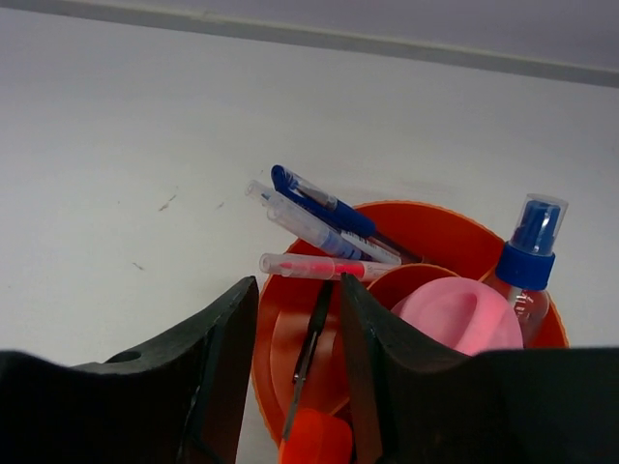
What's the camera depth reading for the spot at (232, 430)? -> 101mm.
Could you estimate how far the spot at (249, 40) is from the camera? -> 381mm.
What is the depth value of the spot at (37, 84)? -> 352mm.
